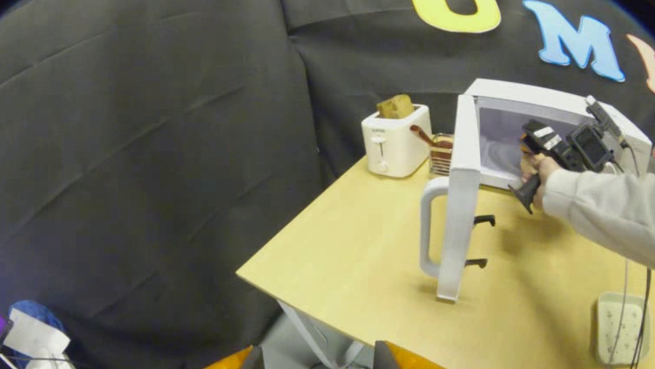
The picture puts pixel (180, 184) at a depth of 74.6 cm.
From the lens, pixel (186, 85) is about 70.7 cm away.
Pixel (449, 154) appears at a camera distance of 67.4 cm.
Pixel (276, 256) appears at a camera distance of 59.2 cm.
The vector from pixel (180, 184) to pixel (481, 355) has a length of 86.1 cm.
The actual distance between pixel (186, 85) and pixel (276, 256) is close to 62.3 cm.
